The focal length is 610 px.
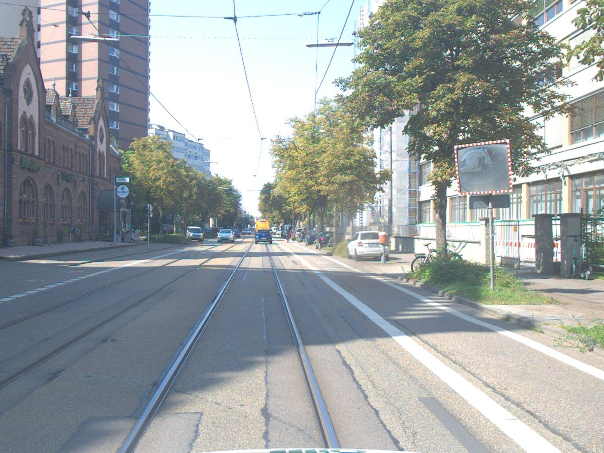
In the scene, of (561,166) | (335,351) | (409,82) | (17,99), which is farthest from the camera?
(561,166)

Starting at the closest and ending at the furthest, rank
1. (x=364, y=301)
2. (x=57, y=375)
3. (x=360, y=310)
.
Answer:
(x=57, y=375) → (x=360, y=310) → (x=364, y=301)

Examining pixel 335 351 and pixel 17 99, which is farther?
pixel 17 99

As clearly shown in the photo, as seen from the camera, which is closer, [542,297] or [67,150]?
[542,297]

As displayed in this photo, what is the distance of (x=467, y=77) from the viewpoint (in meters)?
15.8

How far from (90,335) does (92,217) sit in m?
45.2

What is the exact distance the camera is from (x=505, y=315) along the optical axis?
37.3 feet

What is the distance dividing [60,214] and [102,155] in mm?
11345

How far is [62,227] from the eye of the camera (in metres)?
43.4

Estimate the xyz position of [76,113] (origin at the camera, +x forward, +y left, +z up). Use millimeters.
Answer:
(49671, 18609, 8827)

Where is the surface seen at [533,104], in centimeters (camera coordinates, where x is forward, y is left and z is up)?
(1703, -641, 324)

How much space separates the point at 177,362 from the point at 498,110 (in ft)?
43.3

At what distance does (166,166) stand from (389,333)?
5506cm

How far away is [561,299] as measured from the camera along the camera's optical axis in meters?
13.2

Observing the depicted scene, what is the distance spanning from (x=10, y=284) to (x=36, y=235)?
21.8 m

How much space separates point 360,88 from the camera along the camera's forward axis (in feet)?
57.1

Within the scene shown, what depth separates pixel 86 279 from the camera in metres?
18.1

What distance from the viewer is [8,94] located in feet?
112

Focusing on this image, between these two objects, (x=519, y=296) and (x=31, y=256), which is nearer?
(x=519, y=296)

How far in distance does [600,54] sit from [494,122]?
12.6 meters

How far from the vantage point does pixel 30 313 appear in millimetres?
10978

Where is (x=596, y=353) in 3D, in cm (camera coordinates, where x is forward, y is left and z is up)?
(817, -389, -160)

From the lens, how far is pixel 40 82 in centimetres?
3832
